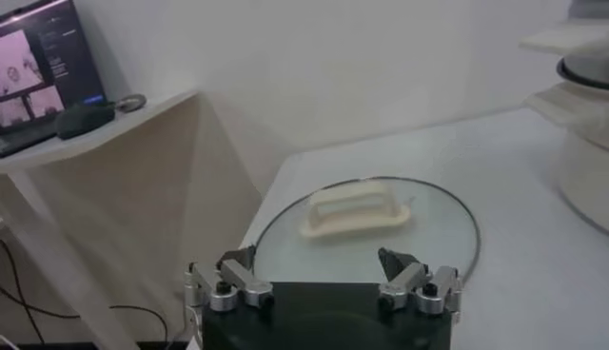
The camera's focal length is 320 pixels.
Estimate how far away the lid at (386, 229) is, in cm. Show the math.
True span ≈ 28.0 cm
Opposite edges: (265, 229), (478, 229)
Span in the image = 478 - 265 = 213 px
Depth = focal length × true span / span in the image = 320 × 28.0 / 213 = 42.1 cm
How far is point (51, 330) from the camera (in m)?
1.081
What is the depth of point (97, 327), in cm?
96.9
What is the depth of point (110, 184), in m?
0.916
